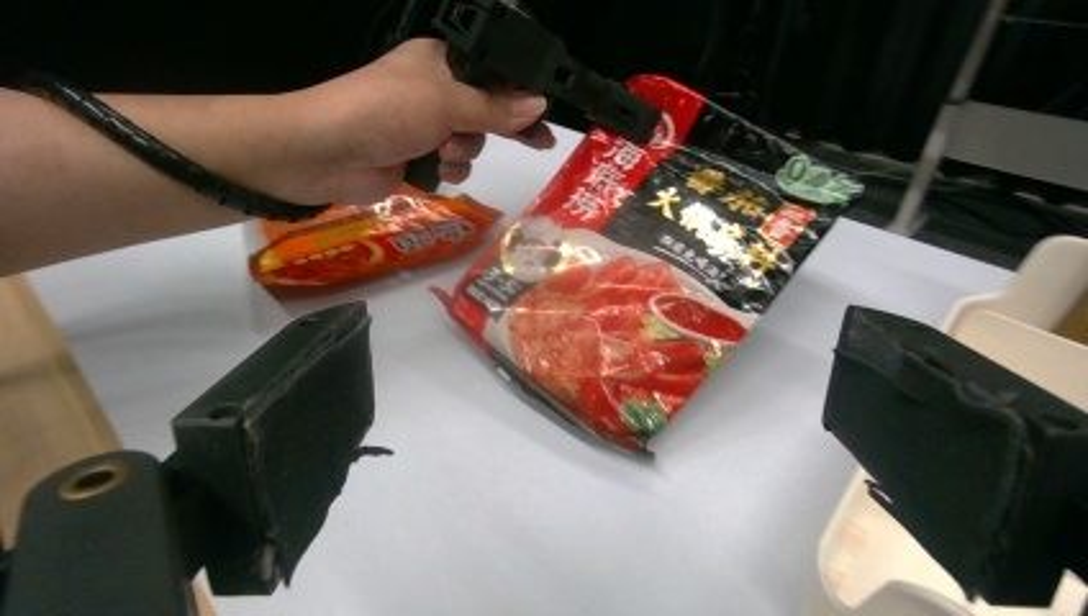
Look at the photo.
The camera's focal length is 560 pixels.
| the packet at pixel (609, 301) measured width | 19.9 centimeters |
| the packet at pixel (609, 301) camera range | 30.8 centimeters |
